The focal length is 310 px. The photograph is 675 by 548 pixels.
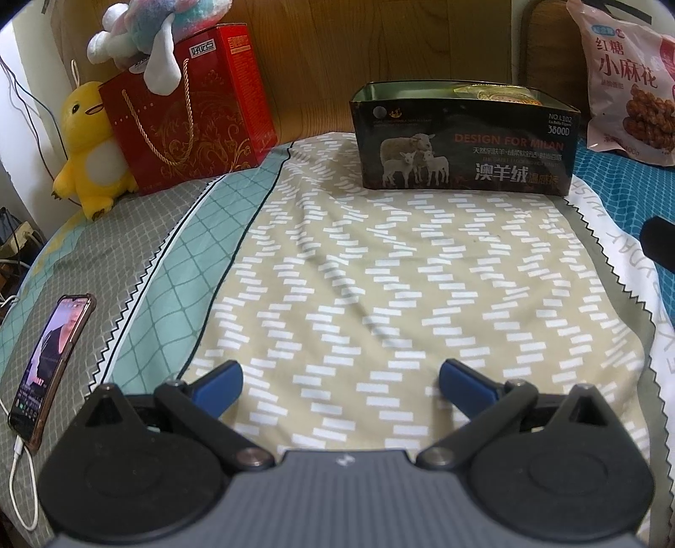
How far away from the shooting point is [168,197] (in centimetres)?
33.5

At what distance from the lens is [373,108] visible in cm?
21.2

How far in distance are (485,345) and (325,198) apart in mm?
173

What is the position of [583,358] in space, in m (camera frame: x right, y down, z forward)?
(0.124, 0.036, 0.127)

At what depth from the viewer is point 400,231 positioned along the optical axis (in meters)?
0.21

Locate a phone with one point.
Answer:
(53, 365)

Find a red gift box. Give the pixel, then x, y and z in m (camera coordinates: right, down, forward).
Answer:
(190, 114), at (-0.178, -0.201, 0.288)

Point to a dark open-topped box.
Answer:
(464, 141)

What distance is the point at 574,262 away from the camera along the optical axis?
6.66 inches

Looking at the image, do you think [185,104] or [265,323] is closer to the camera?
[265,323]

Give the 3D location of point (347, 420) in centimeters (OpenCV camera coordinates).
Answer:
(0.1, 5.9, 13.4)

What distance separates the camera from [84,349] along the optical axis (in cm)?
18.5

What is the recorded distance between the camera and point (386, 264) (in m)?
0.20

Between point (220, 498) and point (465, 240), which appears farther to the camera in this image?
point (465, 240)

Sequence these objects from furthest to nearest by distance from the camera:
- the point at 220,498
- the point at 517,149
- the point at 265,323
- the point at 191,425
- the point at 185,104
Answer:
the point at 185,104 > the point at 517,149 > the point at 265,323 > the point at 191,425 > the point at 220,498

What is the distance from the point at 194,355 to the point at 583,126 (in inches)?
21.00

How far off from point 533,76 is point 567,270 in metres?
0.34

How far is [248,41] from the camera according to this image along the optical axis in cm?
29.5

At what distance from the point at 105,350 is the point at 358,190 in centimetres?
24.6

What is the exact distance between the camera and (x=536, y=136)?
0.20 m
